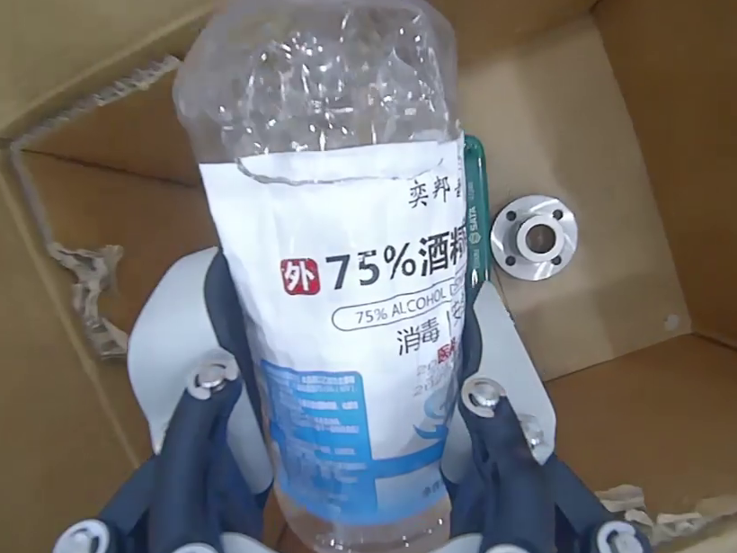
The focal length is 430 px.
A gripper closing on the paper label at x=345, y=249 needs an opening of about 5 centimetres.
